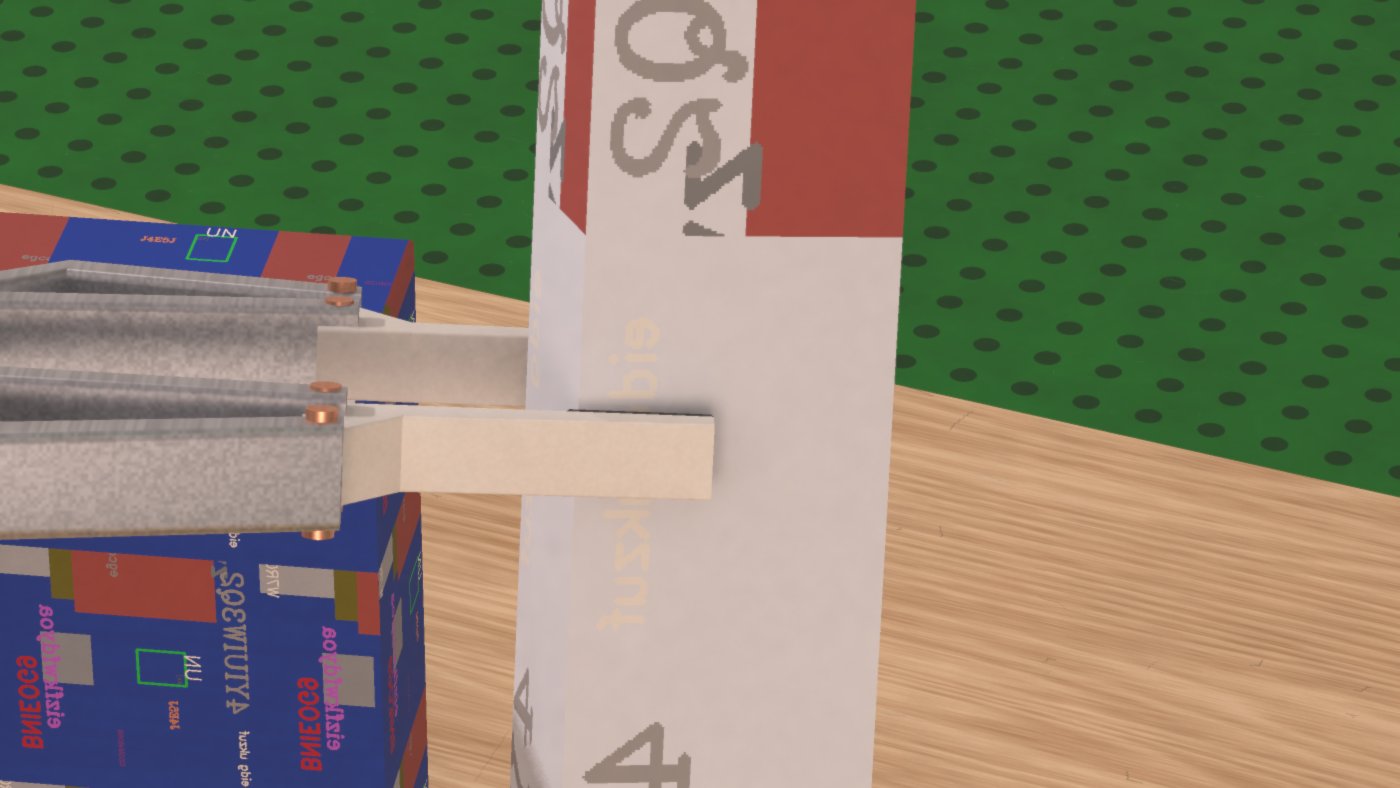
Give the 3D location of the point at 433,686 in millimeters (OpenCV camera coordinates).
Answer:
(-57, 63, 1138)

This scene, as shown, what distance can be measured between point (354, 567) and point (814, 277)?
18.3 cm

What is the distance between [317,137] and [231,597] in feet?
7.086

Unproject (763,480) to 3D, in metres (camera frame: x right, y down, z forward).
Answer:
(0.009, 0.012, 0.761)

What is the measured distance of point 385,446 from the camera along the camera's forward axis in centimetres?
74.2

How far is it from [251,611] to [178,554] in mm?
16

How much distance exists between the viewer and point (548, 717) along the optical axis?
775 mm

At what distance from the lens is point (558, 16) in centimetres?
76.8

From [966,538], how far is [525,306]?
0.146 m

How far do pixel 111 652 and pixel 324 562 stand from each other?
0.045m

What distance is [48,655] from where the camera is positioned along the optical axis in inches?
36.78

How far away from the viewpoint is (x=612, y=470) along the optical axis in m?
0.748

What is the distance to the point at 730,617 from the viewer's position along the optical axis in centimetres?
76.5

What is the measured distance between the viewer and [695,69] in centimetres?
74.6

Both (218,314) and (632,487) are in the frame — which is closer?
(632,487)

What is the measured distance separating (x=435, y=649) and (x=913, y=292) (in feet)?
5.839

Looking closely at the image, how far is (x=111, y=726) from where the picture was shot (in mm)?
940

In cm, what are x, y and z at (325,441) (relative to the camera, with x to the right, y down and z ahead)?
(-5.1, 0.7, 72.6)

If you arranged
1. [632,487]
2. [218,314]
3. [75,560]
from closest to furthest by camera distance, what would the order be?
1. [632,487]
2. [218,314]
3. [75,560]

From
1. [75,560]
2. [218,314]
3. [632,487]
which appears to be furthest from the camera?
[75,560]

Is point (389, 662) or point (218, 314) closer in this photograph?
point (218, 314)

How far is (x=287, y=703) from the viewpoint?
93.3 cm

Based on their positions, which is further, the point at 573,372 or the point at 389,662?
the point at 389,662
